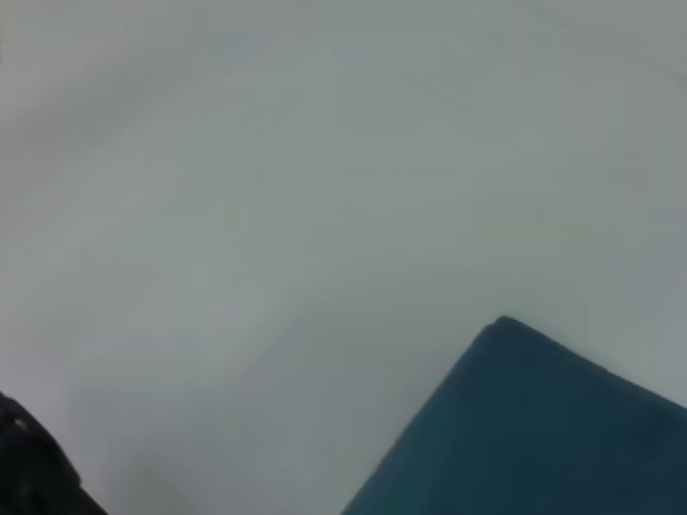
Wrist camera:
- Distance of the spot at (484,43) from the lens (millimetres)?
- 640 mm
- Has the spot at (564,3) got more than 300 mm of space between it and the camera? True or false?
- true
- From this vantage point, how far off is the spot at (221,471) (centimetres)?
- 47.5 cm
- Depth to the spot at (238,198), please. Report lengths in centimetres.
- 58.6 cm
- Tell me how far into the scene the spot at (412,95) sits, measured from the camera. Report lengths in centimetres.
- 62.0 cm
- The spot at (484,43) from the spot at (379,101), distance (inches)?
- 2.6 in
